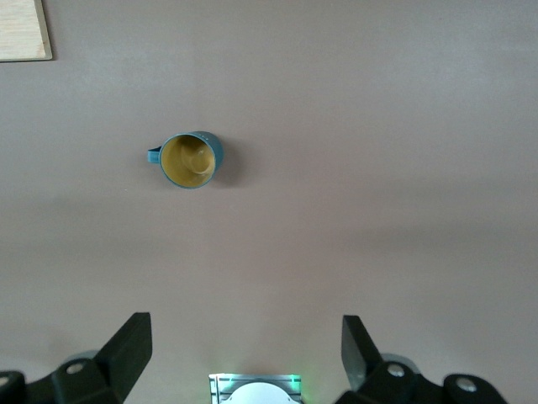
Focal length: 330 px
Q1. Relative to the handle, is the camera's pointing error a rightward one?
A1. Yes

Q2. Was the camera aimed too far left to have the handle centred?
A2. No

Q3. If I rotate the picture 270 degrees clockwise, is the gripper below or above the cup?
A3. Above

